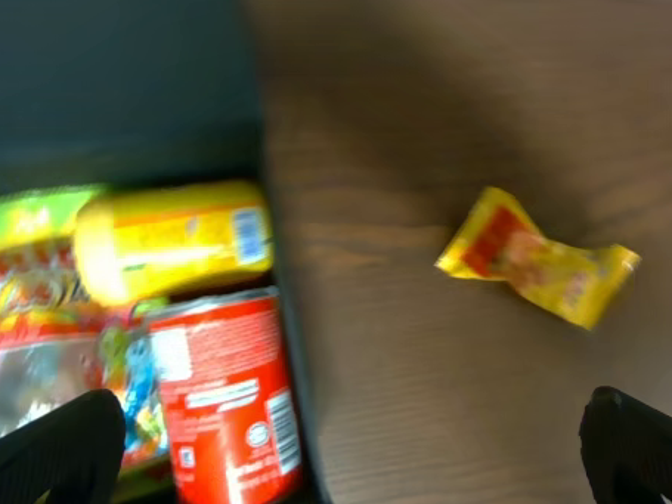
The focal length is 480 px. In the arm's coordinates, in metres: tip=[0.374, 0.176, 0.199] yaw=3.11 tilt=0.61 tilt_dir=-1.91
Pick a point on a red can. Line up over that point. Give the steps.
Red can: at (217, 346)
Spot straight below the gripper: (283, 362)
Error right in the picture ≈ -0.032 m
Error up in the picture ≈ 0.009 m
Picture right, in the arm's axes = (cos(yaw), sin(yaw)) = (cos(3.11), sin(3.11)) = (-1.000, 0.032)
Picture up, in the arm's axes = (-sin(yaw), cos(yaw)) = (-0.032, -1.000)
Move = error right * picture right + error up * picture up = -0.032 * (-1.000, 0.032) + 0.009 * (-0.032, -1.000) = (0.032, -0.010) m
Target = tip + move = (0.374, 0.176) + (0.032, -0.010) = (0.406, 0.166) m
Length of the move = sqrt(0.032^2 + (-0.010)^2) = 0.034 m
Lined up before the move (within 0.02 m)? 0.034 >= 0.02, so no
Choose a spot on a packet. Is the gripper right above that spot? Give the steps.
Packet: at (567, 277)
Spot straight below the gripper: (283, 362)
Error right in the picture ≈ 0.182 m
Error up in the picture ≈ 0.050 m
Picture right, in the arm's axes = (cos(yaw), sin(yaw)) = (cos(3.11), sin(3.11)) = (-1.000, 0.032)
Picture up, in the arm's axes = (-sin(yaw), cos(yaw)) = (-0.032, -1.000)
Move = error right * picture right + error up * picture up = 0.182 * (-1.000, 0.032) + 0.050 * (-0.032, -1.000) = (-0.184, -0.044) m
Target = tip + move = (0.374, 0.176) + (-0.184, -0.044) = (0.190, 0.132) m
Length of the move = sqrt((-0.184)^2 + (-0.044)^2) = 0.189 m
Lined up (within 0.02 m)? 0.189 >= 0.02, so no
